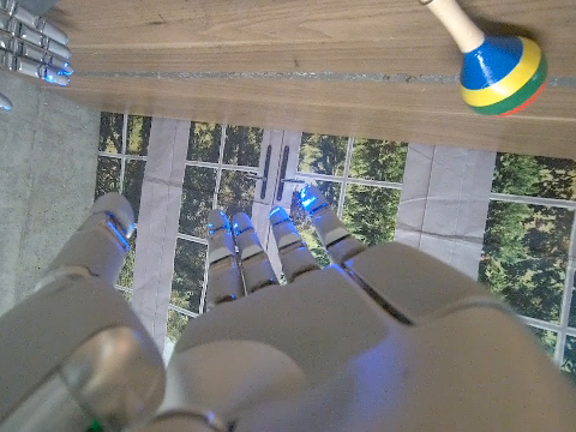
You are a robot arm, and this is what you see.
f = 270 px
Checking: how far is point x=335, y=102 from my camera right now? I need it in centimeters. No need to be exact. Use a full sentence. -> Point x=335, y=102 is at a depth of 46 cm.
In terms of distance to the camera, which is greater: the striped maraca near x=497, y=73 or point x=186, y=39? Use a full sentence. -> Out of the striped maraca near x=497, y=73 and point x=186, y=39, the one further from the camera is point x=186, y=39.
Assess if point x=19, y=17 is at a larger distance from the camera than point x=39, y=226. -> no
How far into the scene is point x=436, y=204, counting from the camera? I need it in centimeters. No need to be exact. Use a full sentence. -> Point x=436, y=204 appears at a camera distance of 58 cm.
